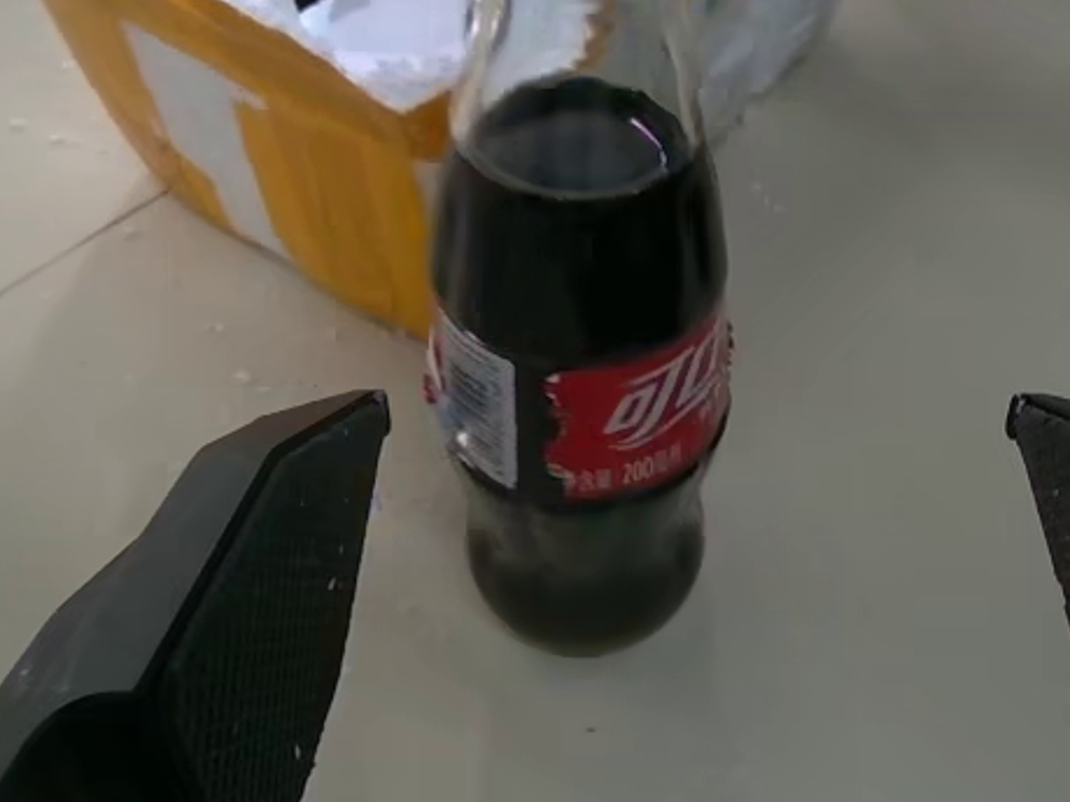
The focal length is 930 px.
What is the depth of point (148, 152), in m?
0.297
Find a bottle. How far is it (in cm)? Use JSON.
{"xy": [581, 262], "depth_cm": 13.9}
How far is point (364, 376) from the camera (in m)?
0.270
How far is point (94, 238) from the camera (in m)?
0.303
